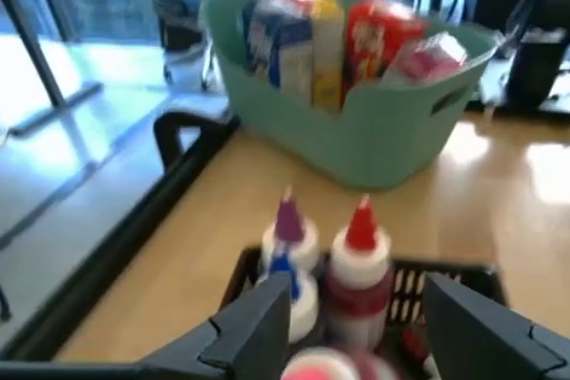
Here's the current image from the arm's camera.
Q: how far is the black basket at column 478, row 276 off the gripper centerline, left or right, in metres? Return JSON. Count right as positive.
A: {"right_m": 0.084}
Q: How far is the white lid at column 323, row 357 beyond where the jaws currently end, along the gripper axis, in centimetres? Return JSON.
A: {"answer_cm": 2.4}
